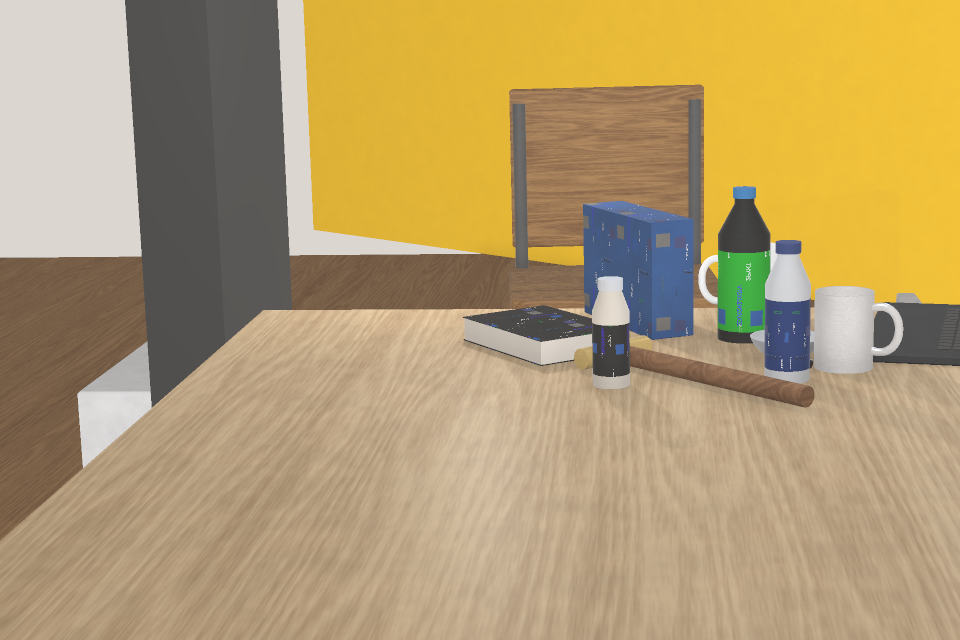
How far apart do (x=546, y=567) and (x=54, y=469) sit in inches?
107.29

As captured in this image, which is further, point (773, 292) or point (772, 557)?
point (773, 292)

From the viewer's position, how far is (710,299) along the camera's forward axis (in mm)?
2405

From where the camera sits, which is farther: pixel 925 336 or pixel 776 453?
pixel 925 336

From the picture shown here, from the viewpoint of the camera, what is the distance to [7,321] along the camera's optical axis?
5675mm

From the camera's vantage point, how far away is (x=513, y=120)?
12.112 feet

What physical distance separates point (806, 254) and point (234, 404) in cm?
394.5

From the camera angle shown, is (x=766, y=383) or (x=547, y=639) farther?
(x=766, y=383)

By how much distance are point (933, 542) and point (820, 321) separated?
0.642 meters

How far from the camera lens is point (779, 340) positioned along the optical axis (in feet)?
6.616

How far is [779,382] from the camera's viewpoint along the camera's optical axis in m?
1.932

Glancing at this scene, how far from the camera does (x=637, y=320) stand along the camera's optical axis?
91.19 inches

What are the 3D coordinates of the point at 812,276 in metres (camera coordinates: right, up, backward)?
(1.106, 0.145, -5.676)

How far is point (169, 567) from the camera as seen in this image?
57.03 inches

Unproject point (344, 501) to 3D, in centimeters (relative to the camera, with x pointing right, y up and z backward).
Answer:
(-12.8, -17.2, -161.7)

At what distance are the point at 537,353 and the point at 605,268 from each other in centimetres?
28.6

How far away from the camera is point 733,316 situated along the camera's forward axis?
2.243 metres
